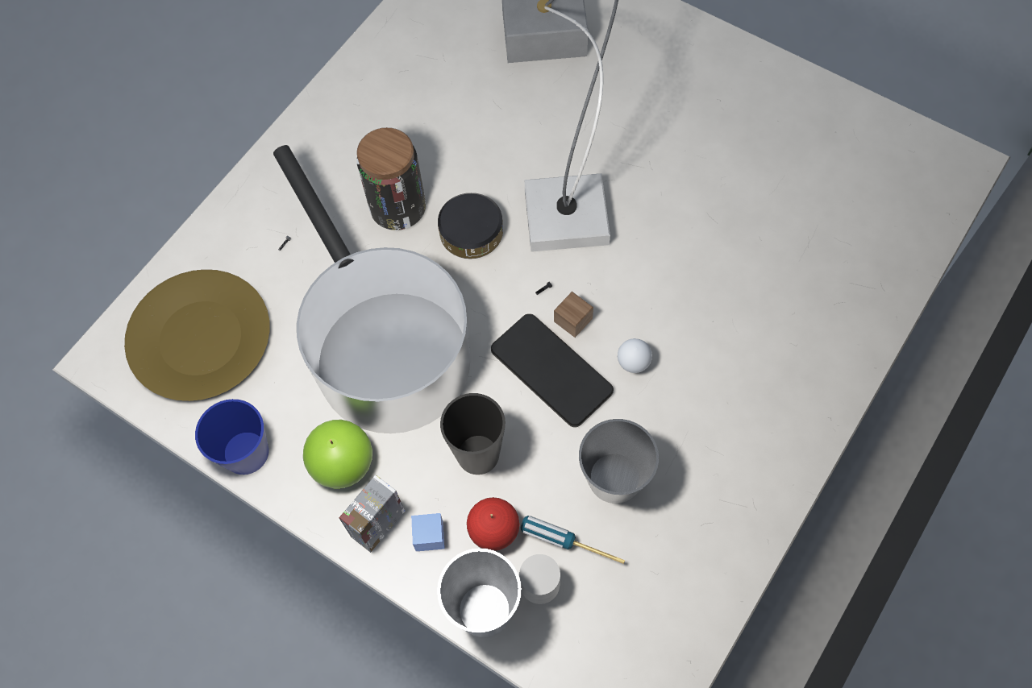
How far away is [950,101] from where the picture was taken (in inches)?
99.89

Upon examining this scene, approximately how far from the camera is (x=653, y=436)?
4.404 ft

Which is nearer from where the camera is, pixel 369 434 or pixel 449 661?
pixel 369 434

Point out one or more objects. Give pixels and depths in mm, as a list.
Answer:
- cup (617, 459): 1327 mm

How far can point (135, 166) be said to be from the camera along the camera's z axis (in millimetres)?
2518

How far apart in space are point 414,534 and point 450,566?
0.102m

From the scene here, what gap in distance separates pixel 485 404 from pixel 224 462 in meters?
0.306

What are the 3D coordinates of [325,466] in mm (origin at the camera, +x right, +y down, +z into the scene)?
(-219, 141, 1266)

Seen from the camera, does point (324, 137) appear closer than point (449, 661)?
Yes

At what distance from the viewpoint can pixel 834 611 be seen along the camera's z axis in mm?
749

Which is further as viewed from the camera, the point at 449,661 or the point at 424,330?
the point at 449,661

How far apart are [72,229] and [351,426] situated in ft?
4.762

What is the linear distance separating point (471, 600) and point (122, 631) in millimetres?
1101

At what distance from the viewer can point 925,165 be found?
1.494 metres

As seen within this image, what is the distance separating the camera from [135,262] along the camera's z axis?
2.414m

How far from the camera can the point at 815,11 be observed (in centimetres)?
265.5

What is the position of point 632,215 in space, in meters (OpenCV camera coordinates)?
(0.156, -0.172, 1.473)

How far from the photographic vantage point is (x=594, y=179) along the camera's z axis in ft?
4.802
